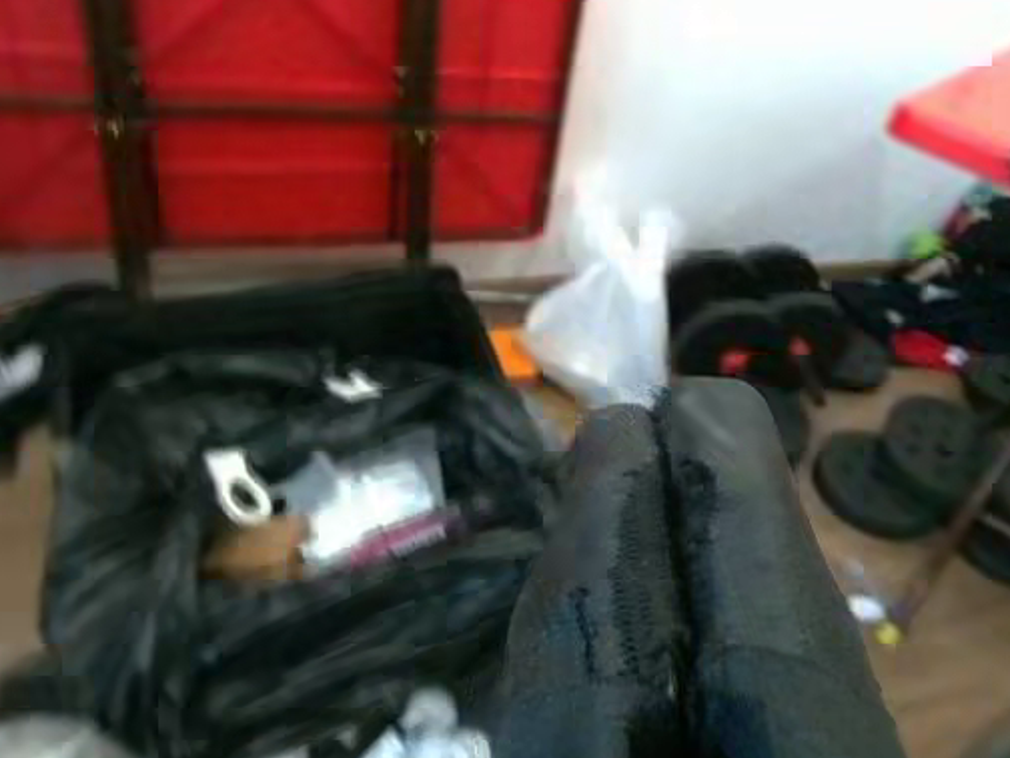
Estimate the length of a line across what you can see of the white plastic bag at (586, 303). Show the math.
True span ≈ 20.8 cm
Endpoints: (540, 300), (666, 309)
Apparent span = sqrt((666 - 540)^2 + (309 - 300)^2) = 126 px
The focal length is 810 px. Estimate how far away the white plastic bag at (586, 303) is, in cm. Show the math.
Depth = focal length * true span / apparent span = 810 * 20.8 / 126 = 133.7 cm
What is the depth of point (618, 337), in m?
1.32
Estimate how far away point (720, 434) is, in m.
0.08
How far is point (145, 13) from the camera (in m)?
0.99
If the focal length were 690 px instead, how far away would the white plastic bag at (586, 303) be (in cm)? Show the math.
Depth = focal length * true span / apparent span = 690 * 20.8 / 126 = 113.9 cm
